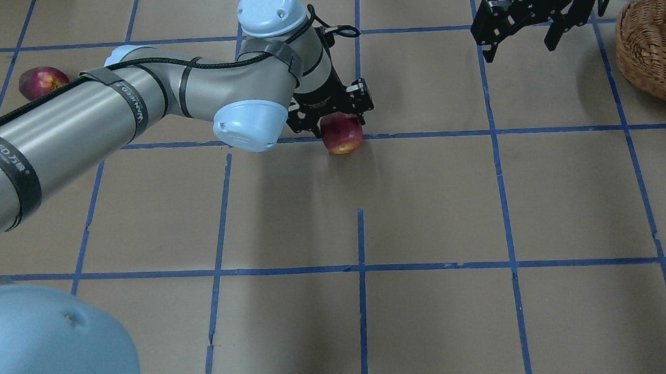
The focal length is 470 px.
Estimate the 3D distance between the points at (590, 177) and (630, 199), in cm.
7.2
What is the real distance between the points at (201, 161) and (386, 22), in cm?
46.7
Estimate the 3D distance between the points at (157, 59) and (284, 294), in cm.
43.1
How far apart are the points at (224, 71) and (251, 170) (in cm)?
35.3
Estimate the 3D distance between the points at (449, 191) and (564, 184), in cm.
20.1
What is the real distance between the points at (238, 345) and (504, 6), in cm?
63.2
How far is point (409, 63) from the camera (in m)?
0.94
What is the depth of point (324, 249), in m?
0.80
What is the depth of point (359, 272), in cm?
78.1
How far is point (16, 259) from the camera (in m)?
0.83
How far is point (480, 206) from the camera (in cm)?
81.9
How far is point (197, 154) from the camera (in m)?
0.89
